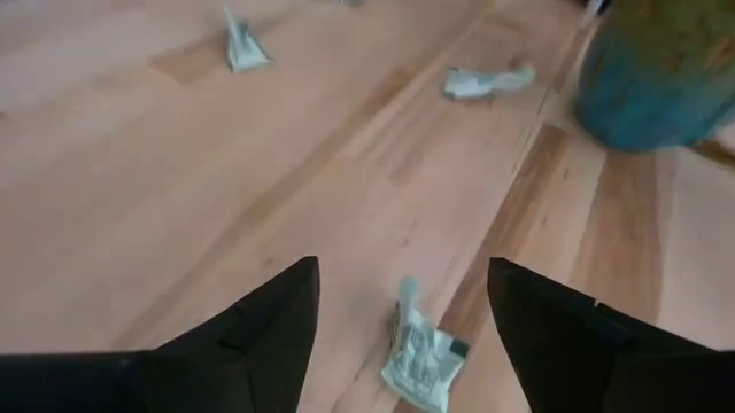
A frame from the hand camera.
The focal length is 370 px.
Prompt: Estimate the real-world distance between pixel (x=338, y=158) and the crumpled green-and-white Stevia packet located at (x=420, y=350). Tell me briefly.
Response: roughly 106 mm

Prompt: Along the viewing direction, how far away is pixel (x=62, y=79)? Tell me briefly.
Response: 197 mm.

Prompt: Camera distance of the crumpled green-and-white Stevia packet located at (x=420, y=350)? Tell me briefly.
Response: 138 mm, roughly.

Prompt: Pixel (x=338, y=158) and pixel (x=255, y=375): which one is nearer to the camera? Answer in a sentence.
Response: Pixel (x=255, y=375) is nearer the lens.

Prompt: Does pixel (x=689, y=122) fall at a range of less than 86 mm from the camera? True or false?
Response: false

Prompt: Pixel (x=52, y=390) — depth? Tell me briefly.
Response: Around 34 mm.

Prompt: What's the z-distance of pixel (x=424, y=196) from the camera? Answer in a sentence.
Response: It's about 193 mm away.

